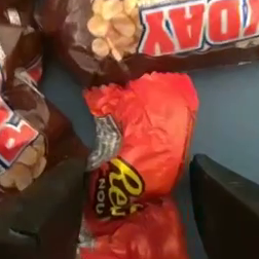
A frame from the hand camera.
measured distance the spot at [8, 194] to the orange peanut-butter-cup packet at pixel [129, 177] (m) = 0.036
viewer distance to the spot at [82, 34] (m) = 0.095
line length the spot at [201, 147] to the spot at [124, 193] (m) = 0.037
